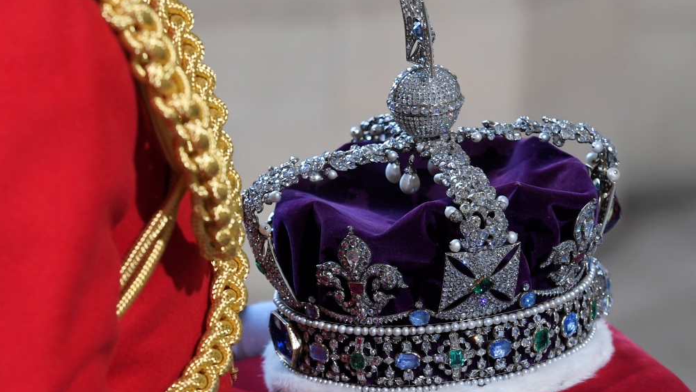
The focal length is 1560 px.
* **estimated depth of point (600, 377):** 1063 mm
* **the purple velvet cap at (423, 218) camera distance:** 1004 mm
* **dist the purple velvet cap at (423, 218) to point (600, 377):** 172 mm
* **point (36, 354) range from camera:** 719 mm
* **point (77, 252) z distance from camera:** 726 mm
